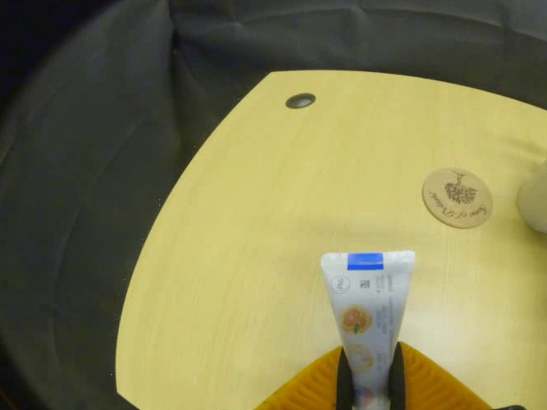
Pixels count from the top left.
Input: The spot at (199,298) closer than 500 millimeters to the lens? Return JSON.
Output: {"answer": true}
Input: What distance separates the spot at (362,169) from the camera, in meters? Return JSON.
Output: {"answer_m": 0.360}
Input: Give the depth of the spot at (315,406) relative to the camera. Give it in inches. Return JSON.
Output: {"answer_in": 2.8}
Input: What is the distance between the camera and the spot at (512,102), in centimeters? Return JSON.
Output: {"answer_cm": 35.2}
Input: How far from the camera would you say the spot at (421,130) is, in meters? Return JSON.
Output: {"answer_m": 0.368}
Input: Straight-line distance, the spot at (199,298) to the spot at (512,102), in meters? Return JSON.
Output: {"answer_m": 0.726}
